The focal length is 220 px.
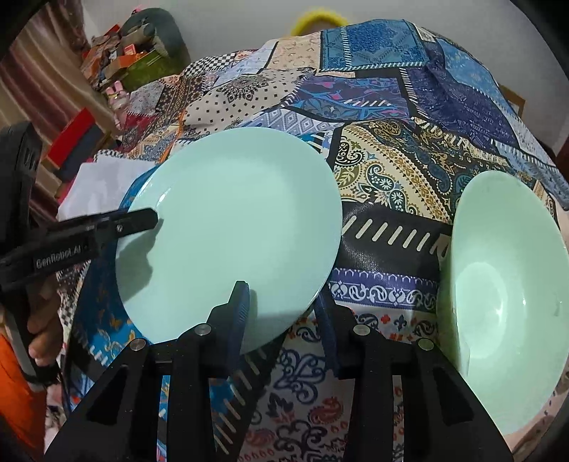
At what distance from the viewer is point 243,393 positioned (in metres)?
0.095

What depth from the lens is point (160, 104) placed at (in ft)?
1.979

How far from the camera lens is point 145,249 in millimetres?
152

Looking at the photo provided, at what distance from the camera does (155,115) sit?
600mm

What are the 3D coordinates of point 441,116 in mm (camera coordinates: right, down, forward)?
(211, -155, 194)

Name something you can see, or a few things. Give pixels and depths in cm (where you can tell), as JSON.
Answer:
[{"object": "pale green bowl", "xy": [498, 291]}, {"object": "plate", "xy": [227, 220], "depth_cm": 14.9}]

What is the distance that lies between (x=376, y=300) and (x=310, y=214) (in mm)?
61

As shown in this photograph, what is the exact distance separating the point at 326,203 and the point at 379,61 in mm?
436

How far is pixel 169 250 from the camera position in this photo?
15.0cm

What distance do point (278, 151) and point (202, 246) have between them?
8.6 cm

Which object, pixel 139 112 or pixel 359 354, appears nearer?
pixel 359 354

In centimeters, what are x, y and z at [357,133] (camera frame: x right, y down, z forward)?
(6.0, -7.8, 14.6)

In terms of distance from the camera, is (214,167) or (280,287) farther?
(214,167)

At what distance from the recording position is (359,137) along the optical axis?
143 mm

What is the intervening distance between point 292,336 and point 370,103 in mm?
238

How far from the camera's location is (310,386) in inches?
3.44

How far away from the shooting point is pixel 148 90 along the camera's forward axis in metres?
0.552

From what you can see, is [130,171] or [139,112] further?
[139,112]
